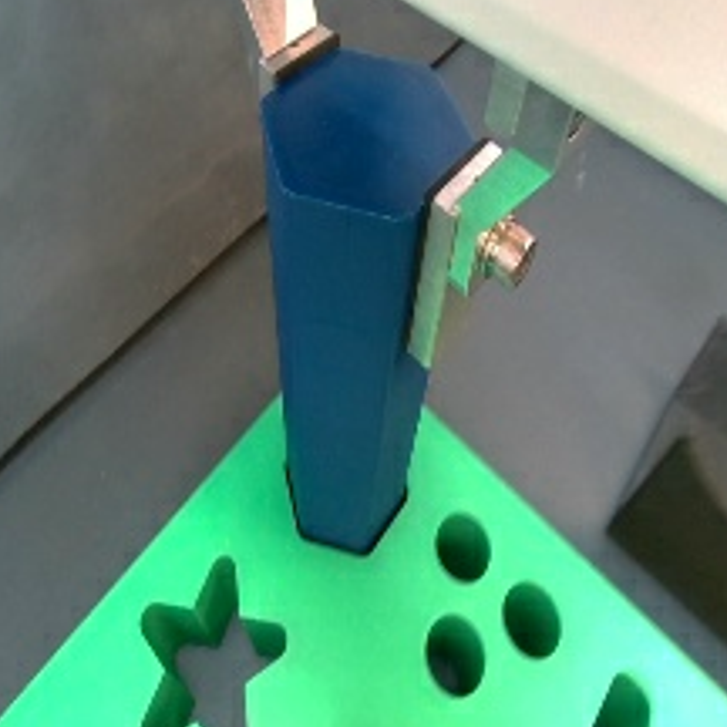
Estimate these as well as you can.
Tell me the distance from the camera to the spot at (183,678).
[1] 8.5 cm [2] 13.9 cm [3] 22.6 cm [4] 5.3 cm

[3]

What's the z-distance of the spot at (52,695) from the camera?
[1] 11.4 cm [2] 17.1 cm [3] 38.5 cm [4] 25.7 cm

[2]

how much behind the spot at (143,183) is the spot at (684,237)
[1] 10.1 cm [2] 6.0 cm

[2]

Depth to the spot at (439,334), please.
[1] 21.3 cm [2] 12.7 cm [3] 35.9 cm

[2]

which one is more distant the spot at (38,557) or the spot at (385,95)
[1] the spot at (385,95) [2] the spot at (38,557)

[2]

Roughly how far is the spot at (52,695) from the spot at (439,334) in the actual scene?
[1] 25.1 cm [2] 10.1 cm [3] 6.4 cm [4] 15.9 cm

[4]

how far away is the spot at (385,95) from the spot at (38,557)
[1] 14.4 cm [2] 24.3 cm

[2]

